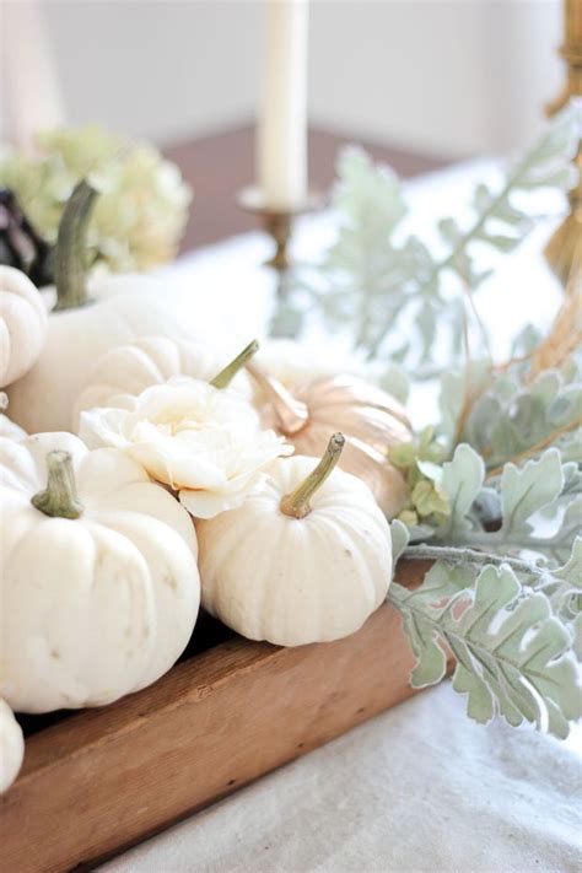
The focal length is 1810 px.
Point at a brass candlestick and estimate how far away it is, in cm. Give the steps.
Position in the image: (278, 221)
Endpoints: (254, 187), (291, 264)
Span in pixels = sqrt((291 - 254)**2 + (264 - 187)**2) = 85 px
True span ~ 5.4 cm
Depth = focal length * true span / span in pixels = 1810 * 5.4 / 85 = 115.0 cm
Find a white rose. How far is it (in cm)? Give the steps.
Position in the image: (190, 442)
Endpoints: (82, 413), (267, 464)
Span in pixels = sqrt((267 - 82)**2 + (464 - 413)**2) = 192 px
True span ~ 7.4 cm
Depth = focal length * true span / span in pixels = 1810 * 7.4 / 192 = 69.8 cm
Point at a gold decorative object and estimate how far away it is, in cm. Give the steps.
Position in the image: (345, 415)
Endpoints: (247, 365), (405, 483)
Span in pixels = sqrt((405 - 247)**2 + (483 - 365)**2) = 197 px
True span ~ 8.5 cm
Depth = focal length * true span / span in pixels = 1810 * 8.5 / 197 = 78.1 cm
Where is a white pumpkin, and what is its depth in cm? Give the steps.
Position in the image: (85, 324)
Endpoints: (43, 430), (95, 192)
Span in pixels = sqrt((95 - 43)**2 + (430 - 192)**2) = 244 px
True span ~ 11.0 cm
Depth = focal length * true span / span in pixels = 1810 * 11.0 / 244 = 81.6 cm
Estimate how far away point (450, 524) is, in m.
0.77
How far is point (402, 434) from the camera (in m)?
0.78
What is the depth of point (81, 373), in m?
0.80
